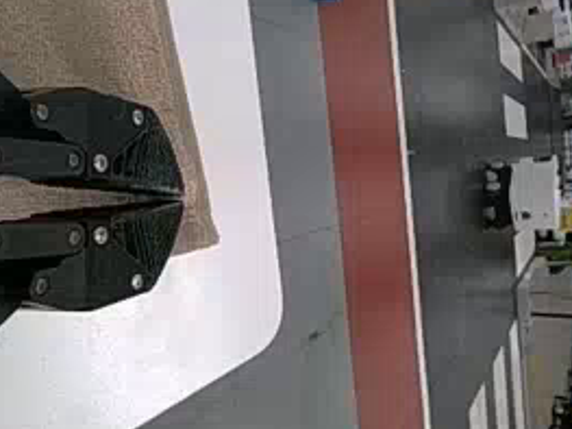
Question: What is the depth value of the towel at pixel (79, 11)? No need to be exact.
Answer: 11 inches

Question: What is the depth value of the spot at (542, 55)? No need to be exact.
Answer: 389 inches

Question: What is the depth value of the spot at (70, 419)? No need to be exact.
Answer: 11 inches

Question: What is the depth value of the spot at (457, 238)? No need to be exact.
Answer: 149 inches

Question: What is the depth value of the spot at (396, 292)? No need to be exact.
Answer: 106 inches

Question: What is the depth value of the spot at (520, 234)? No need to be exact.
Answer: 252 inches

